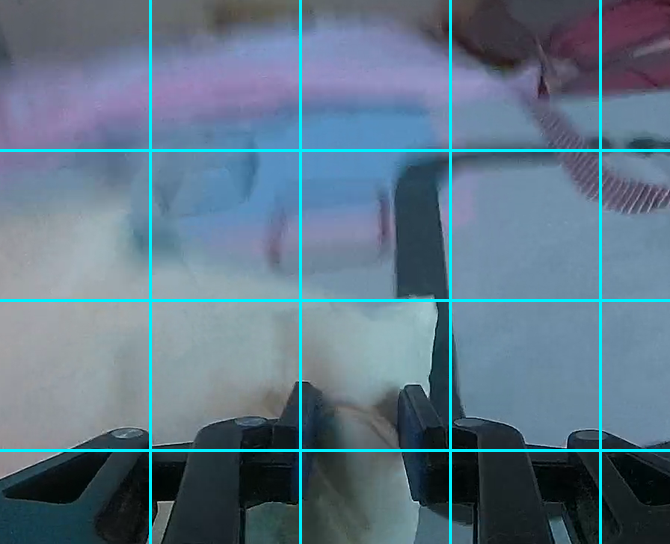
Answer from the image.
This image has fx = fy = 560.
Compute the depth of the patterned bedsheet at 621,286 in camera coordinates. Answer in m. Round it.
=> 0.24
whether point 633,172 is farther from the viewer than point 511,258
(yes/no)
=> yes
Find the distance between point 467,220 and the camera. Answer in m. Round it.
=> 0.29
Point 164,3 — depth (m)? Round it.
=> 1.52
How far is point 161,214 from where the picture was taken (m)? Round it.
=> 0.34
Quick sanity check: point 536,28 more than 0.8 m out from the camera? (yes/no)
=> yes
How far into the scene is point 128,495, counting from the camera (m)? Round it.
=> 0.08
